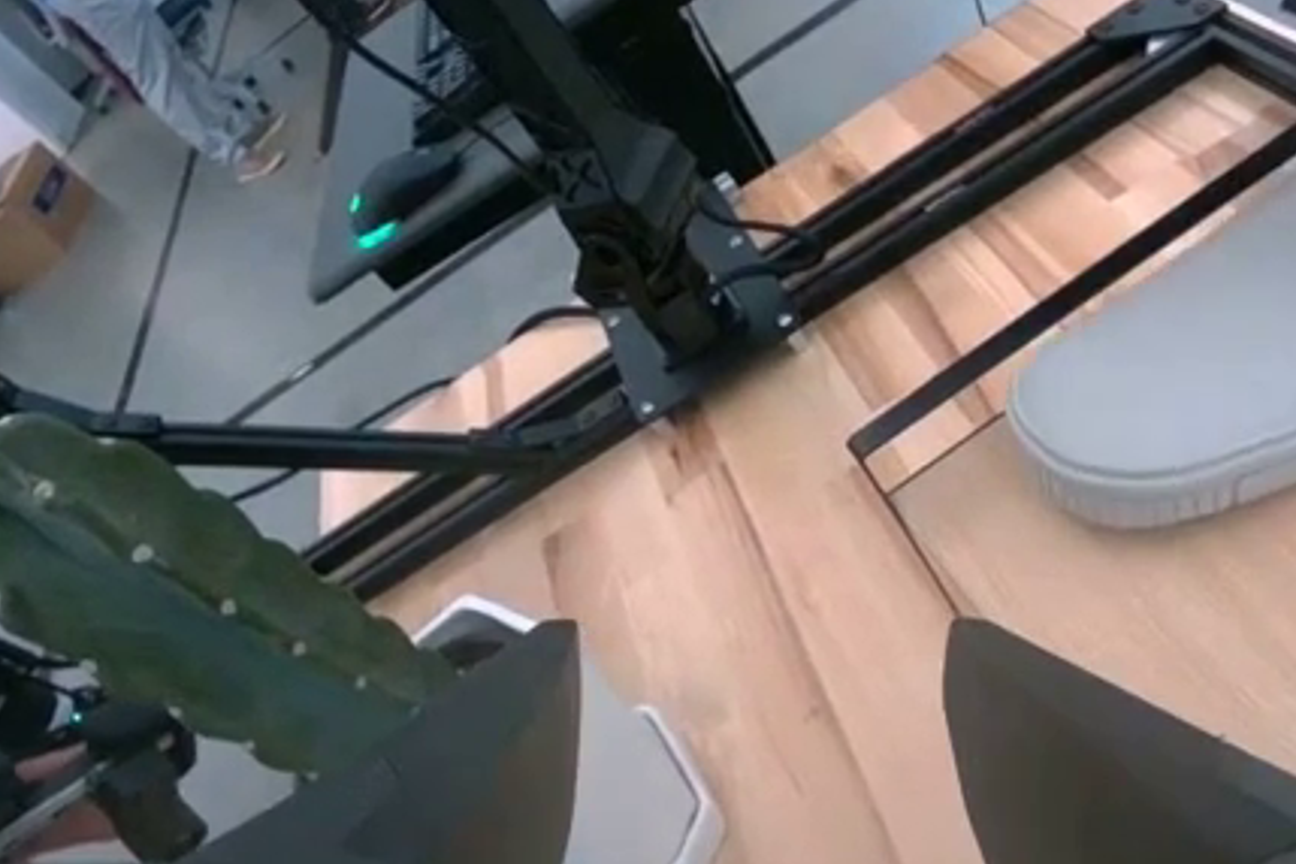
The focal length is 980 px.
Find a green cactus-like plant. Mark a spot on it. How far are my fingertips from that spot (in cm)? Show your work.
Where the fingertips would meet: at (780, 655), depth ≈ 10.9 cm
Green cactus-like plant: at (125, 569), depth ≈ 27.5 cm
Ahead = object depth − fingertip depth = 27.5 − 10.9 = 16.6 cm
Right of the fingertips ≈ -16.9 cm
Down from the fingertips ≈ 0.5 cm
Total distance = √(ahead² + right² + down²) = √(16.6² + (-16.9)² + 0.5²) = 23.7 cm
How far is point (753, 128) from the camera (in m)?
0.952
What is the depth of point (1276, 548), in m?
0.280
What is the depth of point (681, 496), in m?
0.634
